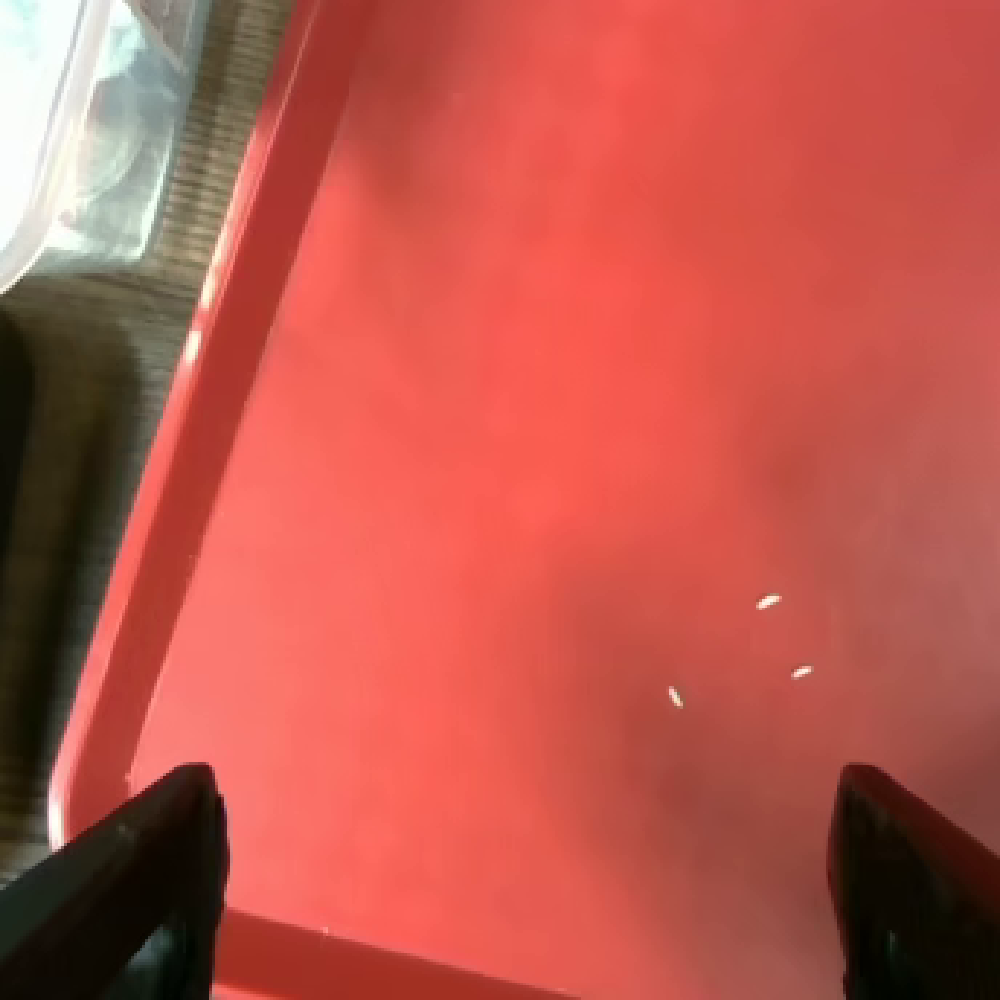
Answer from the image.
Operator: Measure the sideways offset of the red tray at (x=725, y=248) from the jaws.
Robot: right by 0.047 meters
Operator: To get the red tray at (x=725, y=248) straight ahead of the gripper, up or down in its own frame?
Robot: up
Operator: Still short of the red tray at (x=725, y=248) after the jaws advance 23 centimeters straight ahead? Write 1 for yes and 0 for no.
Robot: 0
